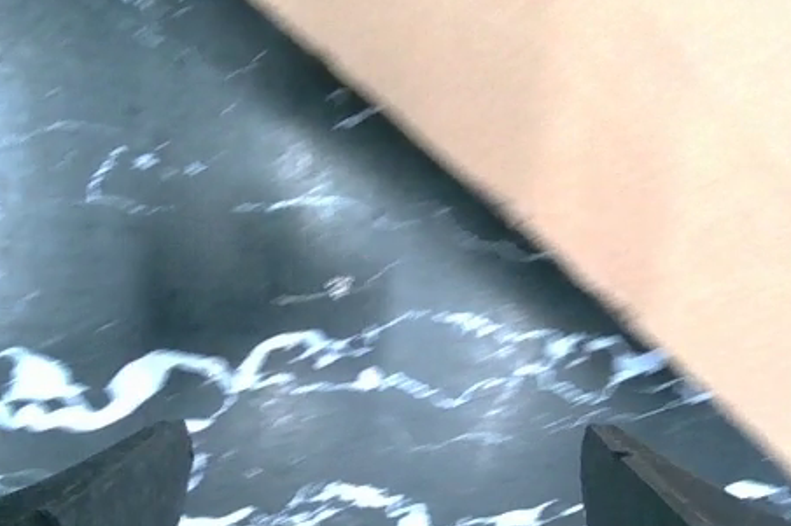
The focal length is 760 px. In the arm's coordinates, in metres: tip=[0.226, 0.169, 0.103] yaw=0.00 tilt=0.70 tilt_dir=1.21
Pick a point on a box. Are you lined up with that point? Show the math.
Box: at (770, 110)
Where the gripper would land if lowered vertically: (303, 343)
Gap right in the image ≈ 0.113 m
Gap up in the image ≈ 0.066 m
Image right, in the arm's axes = (cos(yaw), sin(yaw)) = (cos(0.00), sin(0.00)) = (1.000, 0.000)
Image up, in the arm's axes = (-sin(yaw), cos(yaw)) = (0.000, 1.000)
Move = gap right × image right + gap up × image up = 0.113 × (1.000, 0.000) + 0.066 × (0.000, 1.000) = (0.113, 0.066) m
New position = tip + move = (0.226, 0.169) + (0.113, 0.066) = (0.339, 0.235) m
Distance to move = √(0.113² + 0.066²) = 0.131 m
Lined up (within 0.02 m)? 0.131 ≥ 0.02, so no
